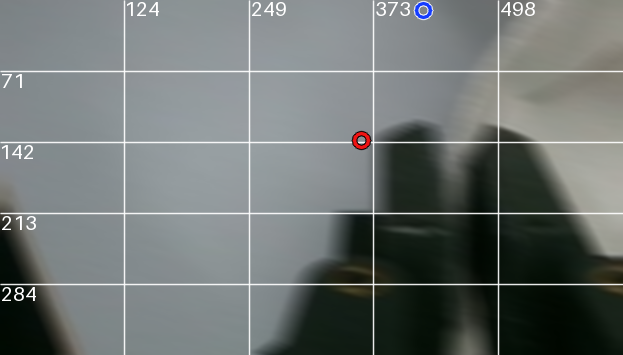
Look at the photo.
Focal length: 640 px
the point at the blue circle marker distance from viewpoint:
146 millimetres
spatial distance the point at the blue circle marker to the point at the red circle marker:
36 millimetres
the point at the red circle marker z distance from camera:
135 millimetres
